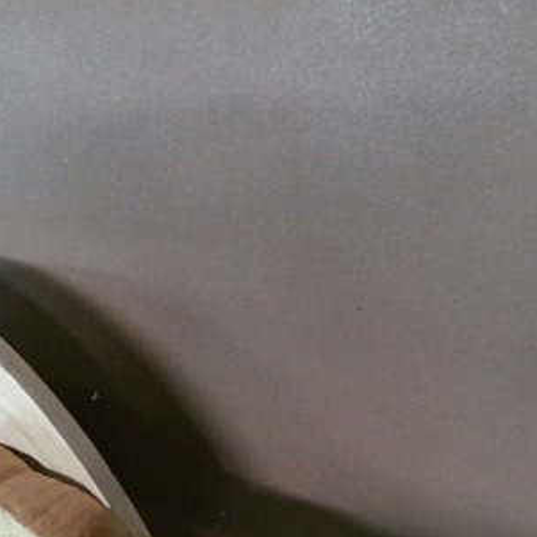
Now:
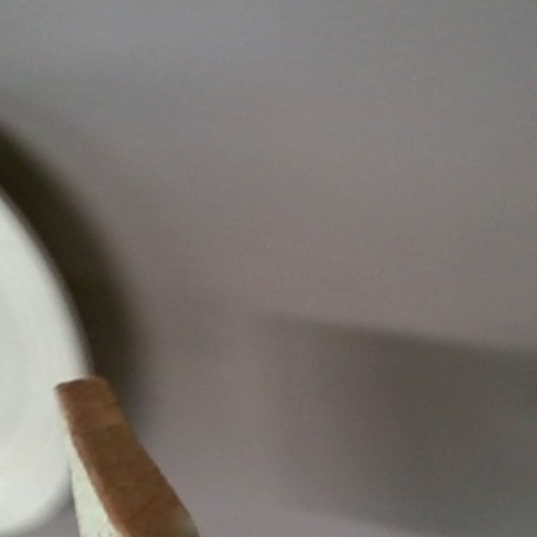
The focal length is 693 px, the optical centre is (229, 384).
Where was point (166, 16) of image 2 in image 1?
[496, 210]
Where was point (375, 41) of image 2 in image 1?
out of view
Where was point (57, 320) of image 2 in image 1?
out of view
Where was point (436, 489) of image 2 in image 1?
out of view
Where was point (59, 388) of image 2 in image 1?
moved
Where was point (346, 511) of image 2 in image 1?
out of view
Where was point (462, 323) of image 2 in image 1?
out of view
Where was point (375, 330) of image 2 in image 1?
out of view
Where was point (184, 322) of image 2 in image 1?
out of view
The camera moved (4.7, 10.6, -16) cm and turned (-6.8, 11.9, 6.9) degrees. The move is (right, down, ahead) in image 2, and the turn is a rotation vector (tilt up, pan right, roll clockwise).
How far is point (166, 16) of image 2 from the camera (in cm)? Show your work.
Same point in image 1: (496, 210)
Lens distortion: small
Corrected for the turn = (496, 210) rotated by (6.8, -11.9, -6.9) degrees = (321, 109)
Shift in x = 321 - 166 = 155 px
Pixels from centre = 321 - 229 = 92 px
Depth = (focal length × move right - pixels from centre × move ahead) / shift = (693 × 4.7 - 92 × (-16)) / 155 = (3257.1 - (-1472)) / 155 = 4729.1 / 155 = 30.5 cm
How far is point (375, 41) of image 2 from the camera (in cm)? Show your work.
Same point in image 1: out of view, so can't triangulate
Depth by eye ≈ 27.9 cm
